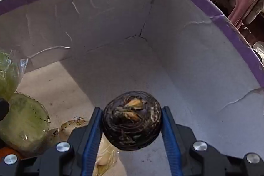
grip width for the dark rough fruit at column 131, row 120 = 0.036 m
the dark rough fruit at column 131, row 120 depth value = 0.102 m
